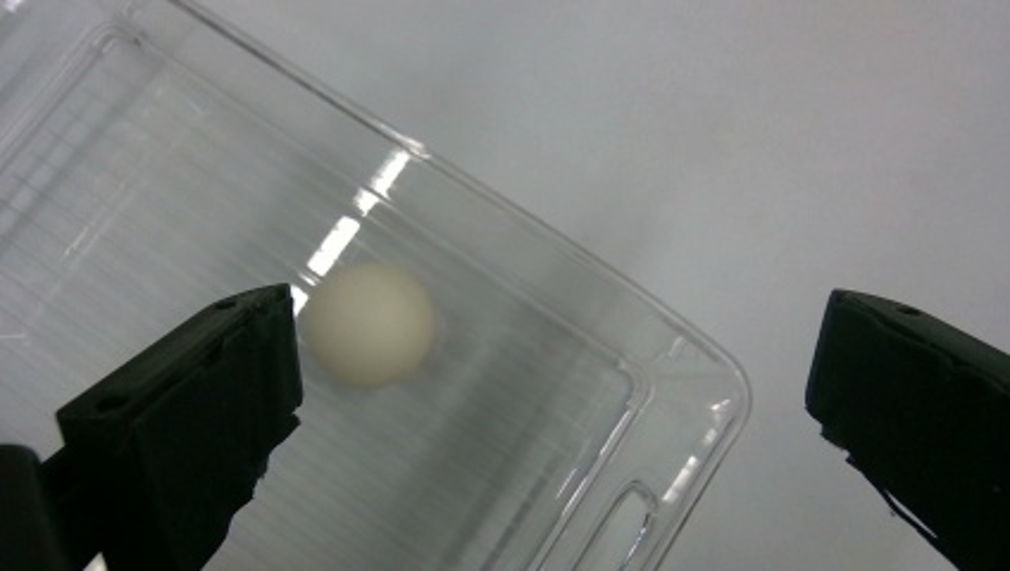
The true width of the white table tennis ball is 5 cm.
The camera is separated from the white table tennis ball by 19 cm.
